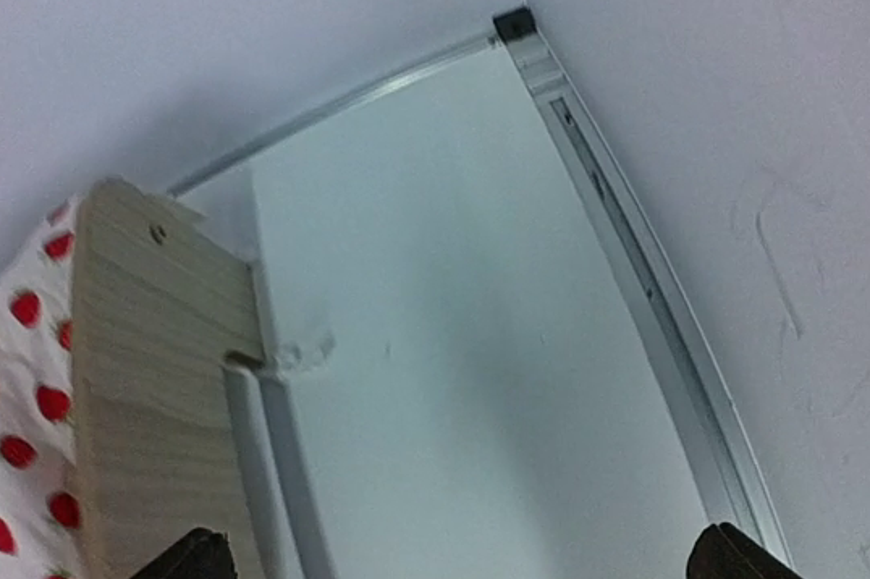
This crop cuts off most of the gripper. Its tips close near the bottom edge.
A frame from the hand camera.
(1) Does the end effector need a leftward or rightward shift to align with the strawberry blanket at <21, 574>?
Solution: Left.
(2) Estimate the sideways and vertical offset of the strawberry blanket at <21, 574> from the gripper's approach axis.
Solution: Left by 0.196 metres; down by 0.102 metres.
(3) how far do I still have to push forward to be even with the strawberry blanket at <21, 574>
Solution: 0.035 metres.
